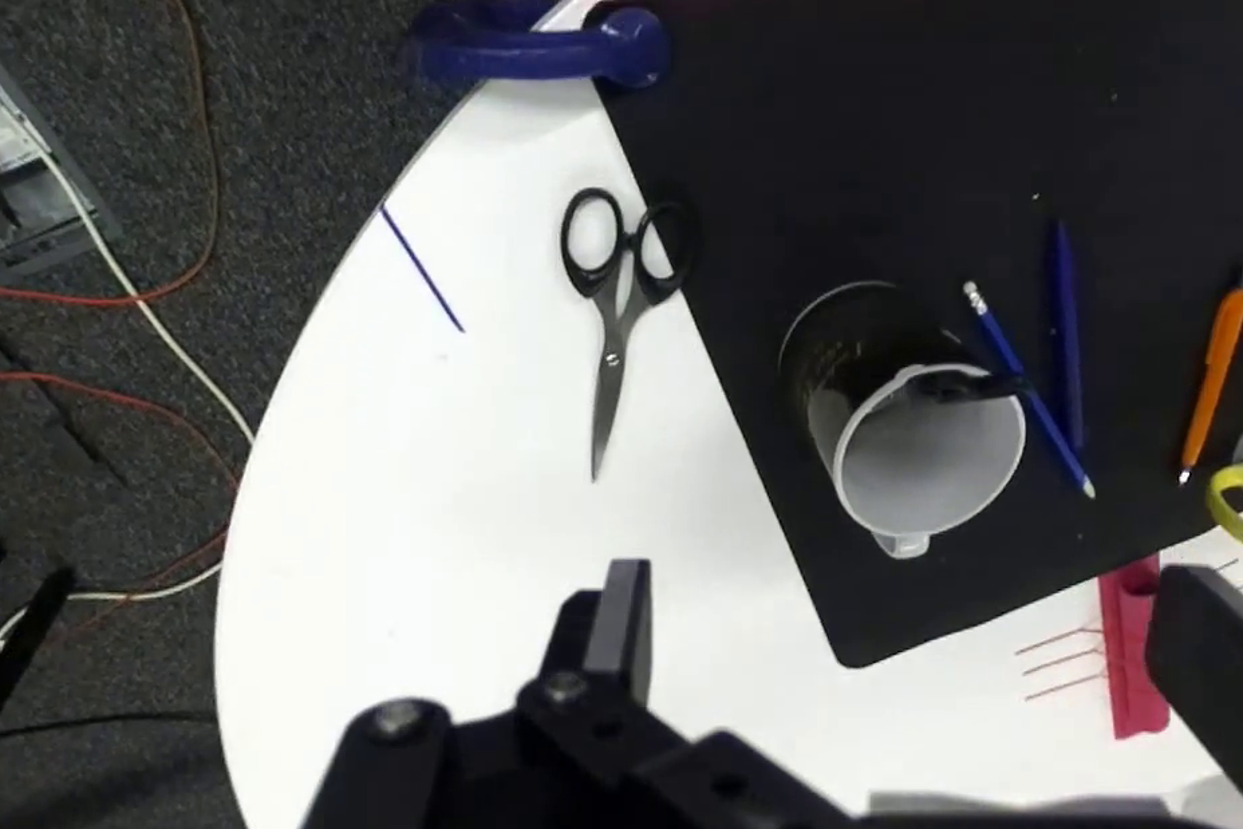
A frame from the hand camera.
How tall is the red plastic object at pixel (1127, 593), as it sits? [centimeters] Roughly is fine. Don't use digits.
two centimetres

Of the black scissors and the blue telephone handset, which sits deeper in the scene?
the black scissors

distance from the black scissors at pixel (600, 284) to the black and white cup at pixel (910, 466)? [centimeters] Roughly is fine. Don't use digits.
eighteen centimetres

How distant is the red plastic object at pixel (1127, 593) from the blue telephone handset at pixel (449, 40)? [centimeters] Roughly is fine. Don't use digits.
fifty-two centimetres

